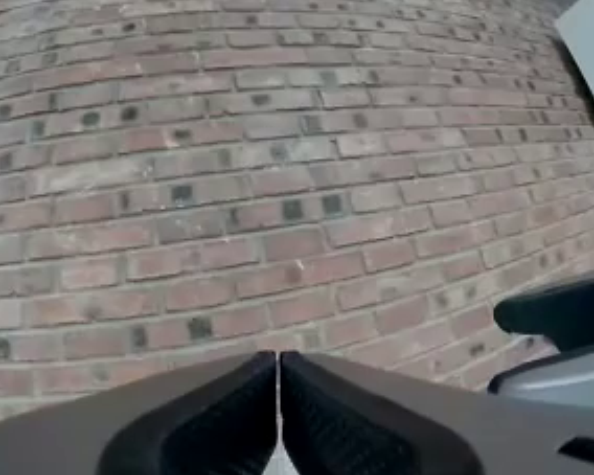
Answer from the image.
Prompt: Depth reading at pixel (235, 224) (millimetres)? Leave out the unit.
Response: 556

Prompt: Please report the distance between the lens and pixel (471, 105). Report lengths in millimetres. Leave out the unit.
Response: 761

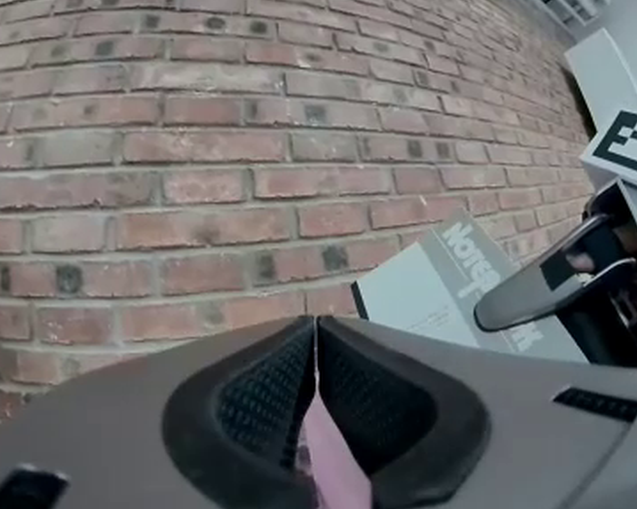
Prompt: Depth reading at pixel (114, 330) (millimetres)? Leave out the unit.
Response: 298

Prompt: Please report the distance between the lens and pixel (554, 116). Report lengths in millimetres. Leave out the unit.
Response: 755

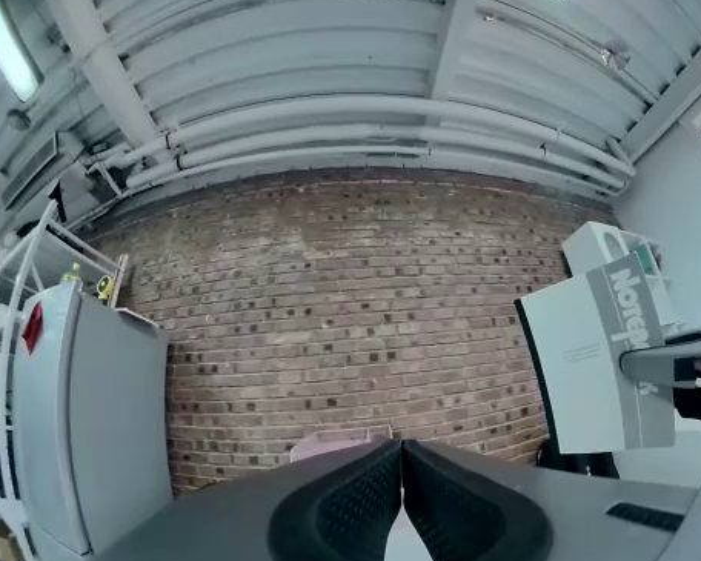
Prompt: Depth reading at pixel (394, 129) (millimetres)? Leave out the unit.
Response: 1280

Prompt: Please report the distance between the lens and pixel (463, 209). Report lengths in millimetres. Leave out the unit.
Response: 1339

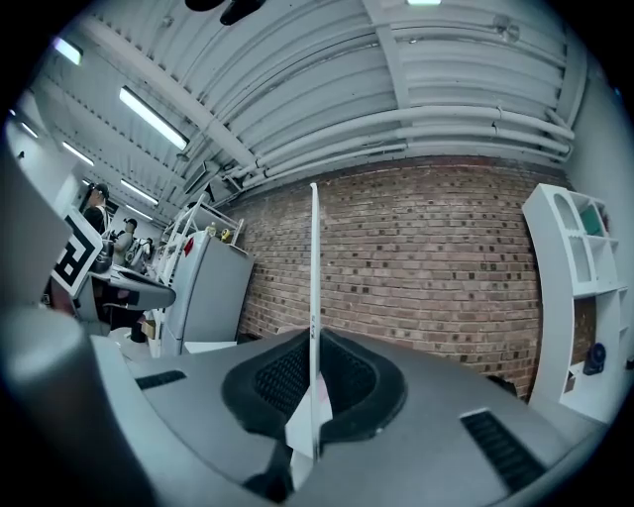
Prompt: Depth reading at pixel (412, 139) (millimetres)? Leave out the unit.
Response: 979

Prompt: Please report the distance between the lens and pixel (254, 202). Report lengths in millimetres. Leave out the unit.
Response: 2061

